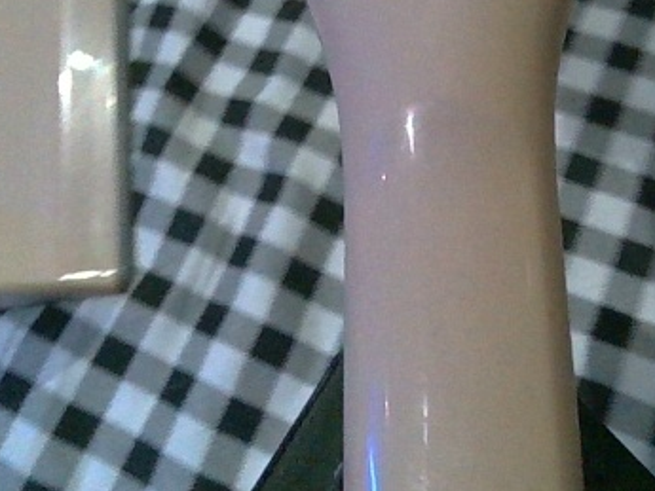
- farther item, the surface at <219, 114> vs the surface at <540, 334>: The surface at <219, 114>
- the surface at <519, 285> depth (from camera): 7.3 cm
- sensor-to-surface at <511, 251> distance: 7.3 cm
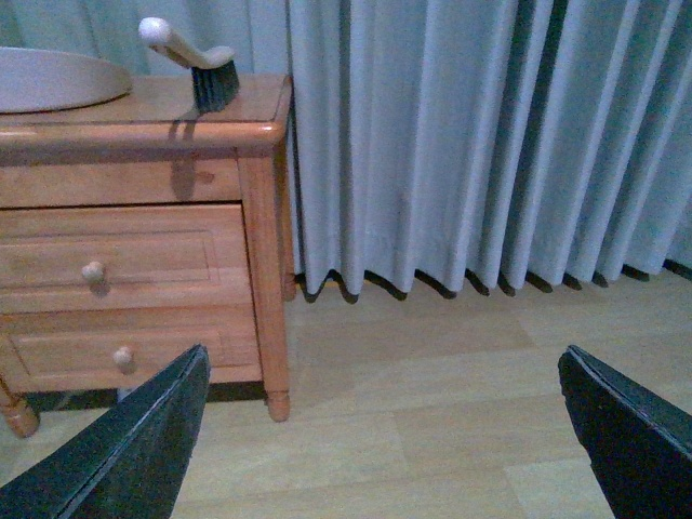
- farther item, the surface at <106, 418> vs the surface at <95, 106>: The surface at <95, 106>
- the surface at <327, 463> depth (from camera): 68.3 cm
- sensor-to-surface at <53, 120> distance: 47.4 cm
